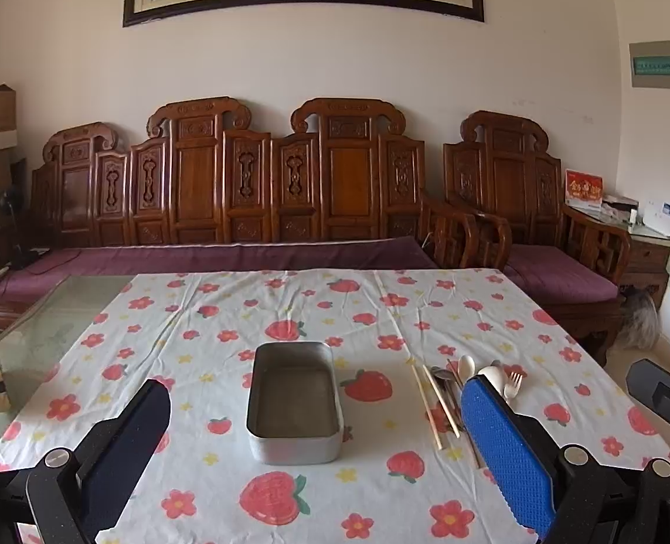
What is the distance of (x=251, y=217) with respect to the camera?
1576 mm

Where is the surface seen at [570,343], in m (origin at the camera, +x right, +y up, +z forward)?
(0.521, -0.154, 0.662)

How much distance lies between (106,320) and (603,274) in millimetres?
1851

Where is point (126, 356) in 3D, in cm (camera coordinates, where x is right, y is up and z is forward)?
(-39.8, -16.1, 59.5)

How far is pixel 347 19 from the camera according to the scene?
4.571 ft

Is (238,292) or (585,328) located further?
(585,328)

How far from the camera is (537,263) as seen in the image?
4.442ft

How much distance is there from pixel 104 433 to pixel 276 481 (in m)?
0.38

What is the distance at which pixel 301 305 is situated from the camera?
810 mm

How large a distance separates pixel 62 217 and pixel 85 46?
0.95 meters

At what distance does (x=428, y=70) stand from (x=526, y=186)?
756 millimetres

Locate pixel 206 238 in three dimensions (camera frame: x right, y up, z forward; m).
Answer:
(-0.590, 0.157, 1.580)

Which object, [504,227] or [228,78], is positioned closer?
[504,227]

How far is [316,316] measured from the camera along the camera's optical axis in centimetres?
77.4

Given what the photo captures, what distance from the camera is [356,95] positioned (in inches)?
60.35

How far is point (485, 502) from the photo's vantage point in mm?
347

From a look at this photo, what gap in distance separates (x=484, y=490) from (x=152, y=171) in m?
1.74

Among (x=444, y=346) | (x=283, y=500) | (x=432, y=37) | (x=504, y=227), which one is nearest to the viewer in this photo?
(x=283, y=500)

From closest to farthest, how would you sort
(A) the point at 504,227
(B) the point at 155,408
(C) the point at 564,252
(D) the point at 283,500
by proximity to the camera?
1. (B) the point at 155,408
2. (D) the point at 283,500
3. (A) the point at 504,227
4. (C) the point at 564,252

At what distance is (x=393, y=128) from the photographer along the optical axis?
60.85 inches

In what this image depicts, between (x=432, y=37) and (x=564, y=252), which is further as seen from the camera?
(x=564, y=252)

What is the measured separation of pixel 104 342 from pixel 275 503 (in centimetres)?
51.3

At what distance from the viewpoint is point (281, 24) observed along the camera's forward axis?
4.541ft
